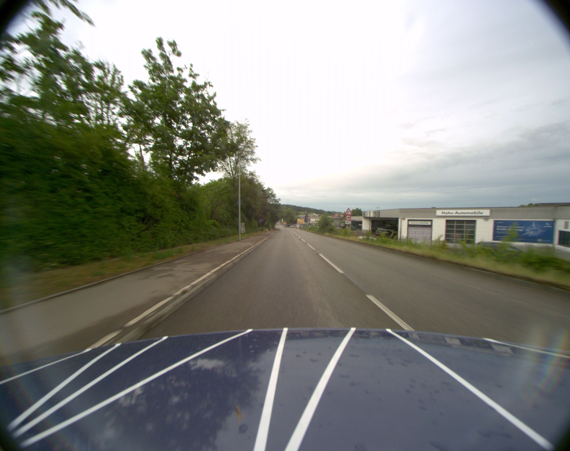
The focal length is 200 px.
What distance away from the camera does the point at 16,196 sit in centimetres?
503

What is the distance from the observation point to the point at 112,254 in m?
7.40

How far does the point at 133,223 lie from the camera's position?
860 centimetres

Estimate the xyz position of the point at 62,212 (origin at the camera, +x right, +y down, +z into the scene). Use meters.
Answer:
(-6.40, -0.44, 5.72)

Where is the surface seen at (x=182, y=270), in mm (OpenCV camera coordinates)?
(-3674, 1496, 7091)

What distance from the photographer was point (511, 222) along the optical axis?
78.8ft

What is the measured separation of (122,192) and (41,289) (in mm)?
4396

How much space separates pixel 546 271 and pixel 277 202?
66392 mm

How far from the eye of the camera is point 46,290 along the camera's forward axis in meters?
4.49

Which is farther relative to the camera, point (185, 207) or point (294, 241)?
point (294, 241)

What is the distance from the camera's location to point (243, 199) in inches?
1018

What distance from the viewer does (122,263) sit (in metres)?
7.23

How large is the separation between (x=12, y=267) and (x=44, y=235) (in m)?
0.95

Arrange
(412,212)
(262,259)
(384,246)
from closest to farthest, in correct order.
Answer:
(262,259), (384,246), (412,212)

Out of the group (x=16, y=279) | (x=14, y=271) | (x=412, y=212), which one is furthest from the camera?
(x=412, y=212)

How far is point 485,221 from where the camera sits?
2530 cm

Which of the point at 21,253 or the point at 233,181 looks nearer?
the point at 21,253

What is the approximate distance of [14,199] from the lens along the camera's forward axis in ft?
15.6

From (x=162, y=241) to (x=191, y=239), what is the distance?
3.08 metres

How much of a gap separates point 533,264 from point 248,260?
9839 mm

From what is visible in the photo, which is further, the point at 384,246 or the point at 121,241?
the point at 384,246

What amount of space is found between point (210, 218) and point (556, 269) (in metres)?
20.0

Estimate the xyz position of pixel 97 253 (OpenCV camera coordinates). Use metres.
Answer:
(-6.42, 0.88, 6.83)
